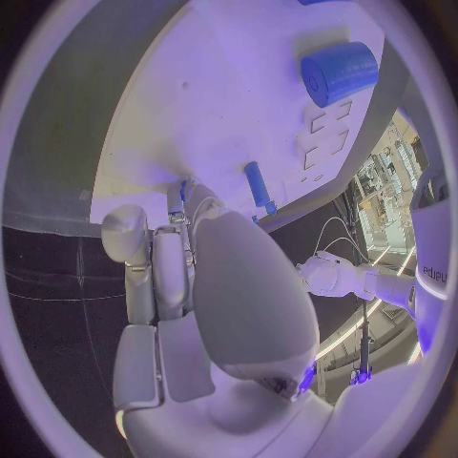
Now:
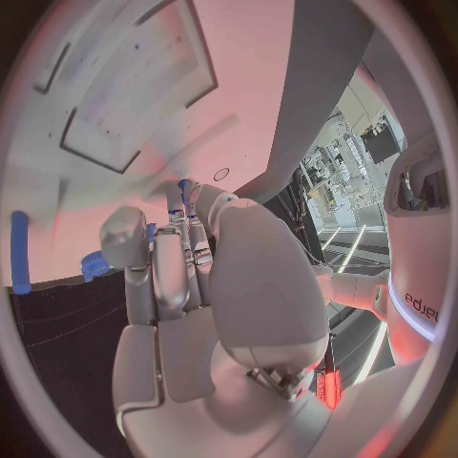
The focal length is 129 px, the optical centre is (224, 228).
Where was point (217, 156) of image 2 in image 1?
[320, 168]
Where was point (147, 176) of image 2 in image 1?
[294, 172]
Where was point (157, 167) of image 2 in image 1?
[301, 168]
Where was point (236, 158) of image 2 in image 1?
[325, 169]
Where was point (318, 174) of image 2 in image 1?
[370, 183]
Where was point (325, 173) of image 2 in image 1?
[378, 183]
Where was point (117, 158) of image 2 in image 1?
[307, 163]
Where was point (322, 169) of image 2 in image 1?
[374, 178]
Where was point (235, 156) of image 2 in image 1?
[326, 168]
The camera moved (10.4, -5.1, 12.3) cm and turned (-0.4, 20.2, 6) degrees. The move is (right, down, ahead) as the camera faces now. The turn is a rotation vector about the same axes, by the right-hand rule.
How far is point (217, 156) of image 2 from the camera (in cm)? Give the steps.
Match in image 1: (320, 168)
Lens distortion: too large to triangulate
Estimated depth ≈ 12.8 cm
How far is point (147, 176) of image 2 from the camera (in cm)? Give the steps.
Match in image 1: (294, 172)
Lens distortion: too large to triangulate
Estimated depth ≈ 9.6 cm
